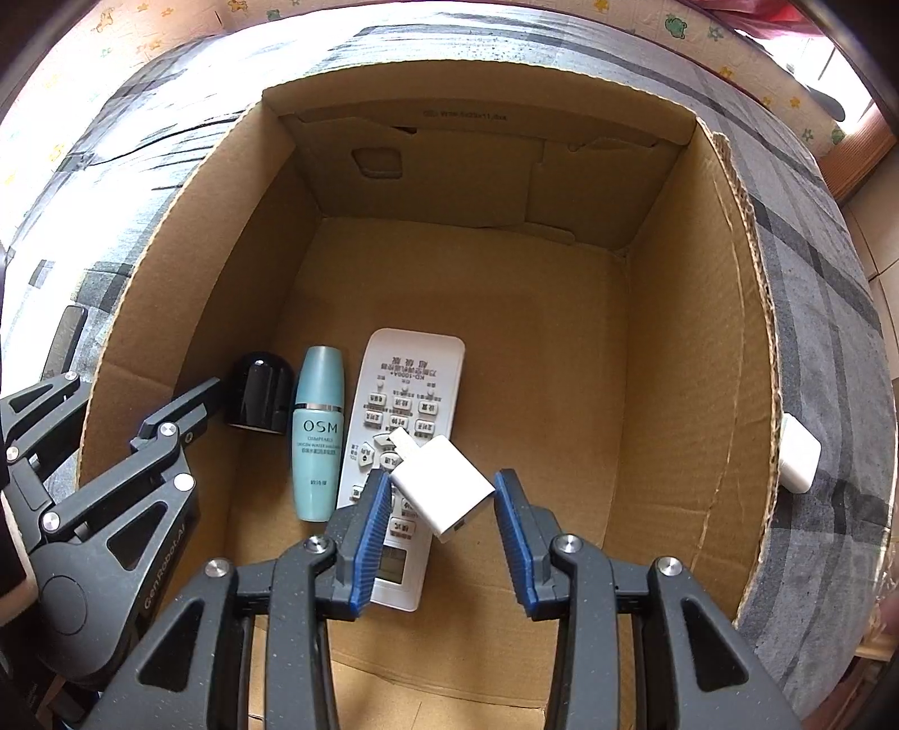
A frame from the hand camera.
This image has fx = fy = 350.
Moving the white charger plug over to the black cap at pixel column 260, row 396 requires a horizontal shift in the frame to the left.
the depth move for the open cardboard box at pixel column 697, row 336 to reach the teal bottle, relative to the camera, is farther
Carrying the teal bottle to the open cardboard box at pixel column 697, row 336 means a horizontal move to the right in the frame.
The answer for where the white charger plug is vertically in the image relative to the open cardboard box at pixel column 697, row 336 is down.
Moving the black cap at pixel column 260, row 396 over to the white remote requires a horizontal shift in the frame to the right.
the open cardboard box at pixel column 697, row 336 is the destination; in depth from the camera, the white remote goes closer
